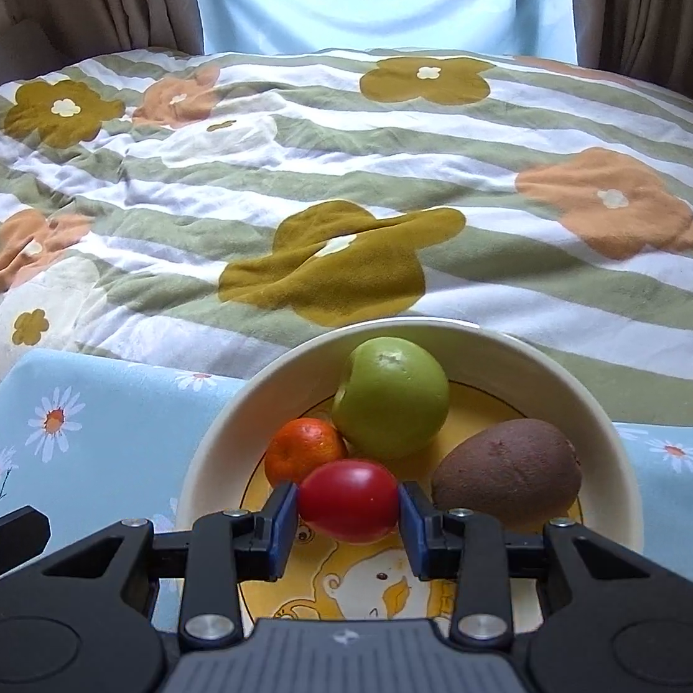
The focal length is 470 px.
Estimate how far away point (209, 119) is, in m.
0.828
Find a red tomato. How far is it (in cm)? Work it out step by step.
Location: (350, 501)
Edges: (348, 459), (348, 542)
Apparent size = 542 - 459 = 83 px
True size: about 2.5 cm
Distance from the camera = focal length * true size / apparent size = 470 * 2.5 / 83 = 14.2 cm
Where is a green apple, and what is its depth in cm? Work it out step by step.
Location: (392, 397)
Edges: (339, 382), (445, 417)
Apparent size = sqrt((445 - 339)^2 + (417 - 382)^2) = 112 px
True size: about 4.8 cm
Distance from the camera = focal length * true size / apparent size = 470 * 4.8 / 112 = 20.1 cm
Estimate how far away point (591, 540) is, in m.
0.079
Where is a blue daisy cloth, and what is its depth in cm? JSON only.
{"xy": [94, 441], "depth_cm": 25.6}
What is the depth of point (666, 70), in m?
0.779
